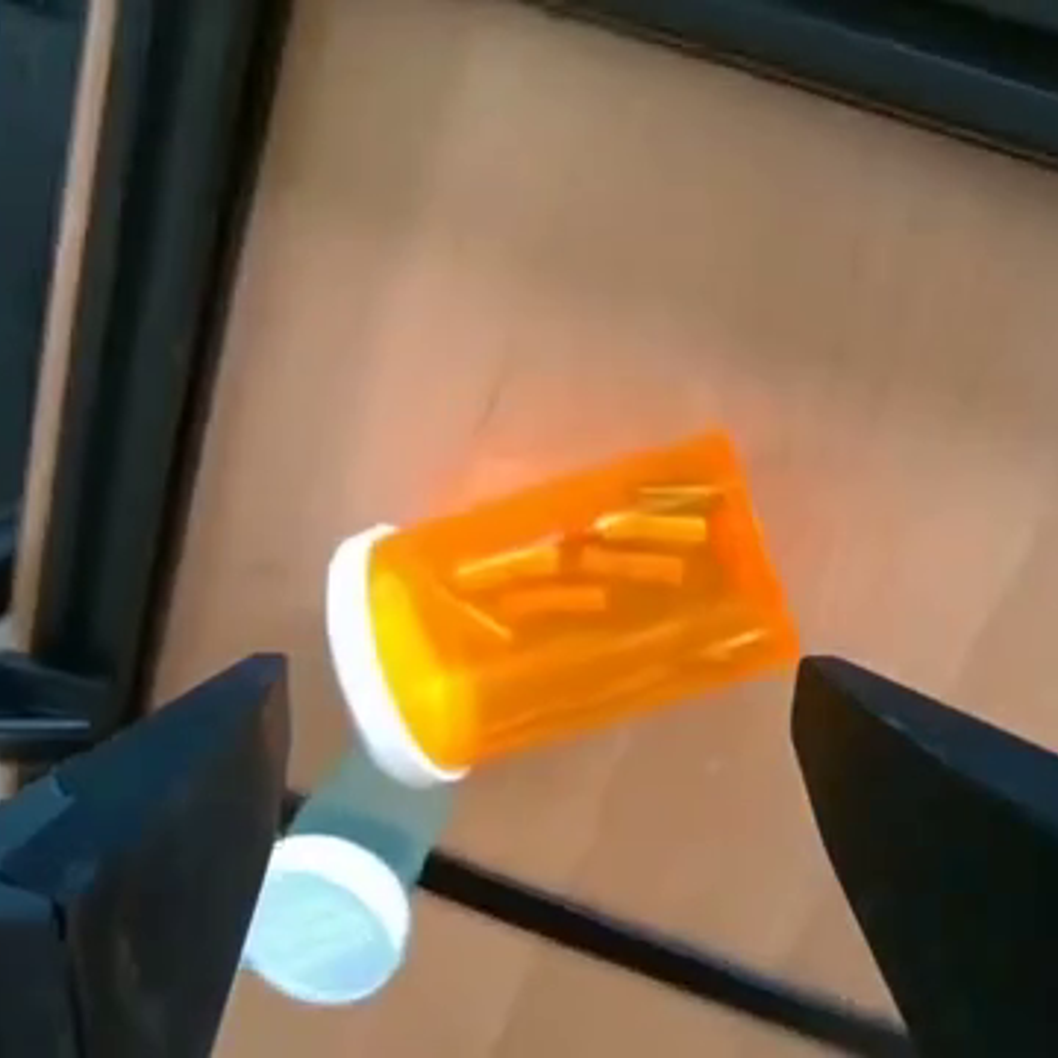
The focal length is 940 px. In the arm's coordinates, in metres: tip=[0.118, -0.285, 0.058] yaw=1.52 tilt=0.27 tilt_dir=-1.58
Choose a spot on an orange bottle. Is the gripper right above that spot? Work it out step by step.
Orange bottle: at (565, 606)
Where the gripper would land: (621, 498)
Offset right in the picture ≈ -0.009 m
Offset up in the picture ≈ -0.020 m
Picture right, in the arm's axes = (cos(yaw), sin(yaw)) = (cos(1.52), sin(1.52)) = (0.051, 0.999)
Picture up, in the arm's axes = (-sin(yaw), cos(yaw)) = (-0.999, 0.051)
Move = offset right × picture right + offset up × picture up = -0.009 × (0.051, 0.999) + (-0.020) × (-0.999, 0.051) = (0.020, -0.010) m
New position = tip + move = (0.118, -0.285) + (0.020, -0.010) = (0.138, -0.295) m
Length of the move = √(0.020² + (-0.010)²) = 0.022 m
Lined up (within 0.02 m)? 0.022 ≥ 0.02, so no
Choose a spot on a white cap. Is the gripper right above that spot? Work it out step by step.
White cap: at (330, 927)
Where the gripper would land: (621, 498)
Offset right in the picture ≈ -0.034 m
Offset up in the picture ≈ -0.054 m
Picture right, in the arm's axes = (cos(yaw), sin(yaw)) = (cos(1.52), sin(1.52)) = (0.051, 0.999)
Picture up, in the arm's axes = (-sin(yaw), cos(yaw)) = (-0.999, 0.051)
Move = offset right × picture right + offset up × picture up = -0.034 × (0.051, 0.999) + (-0.054) × (-0.999, 0.051) = (0.052, -0.037) m
New position = tip + move = (0.118, -0.285) + (0.052, -0.037) = (0.170, -0.322) m
Length of the move = √(0.052² + (-0.037)²) = 0.064 m
Lined up (within 0.02 m)? 0.064 ≥ 0.02, so no
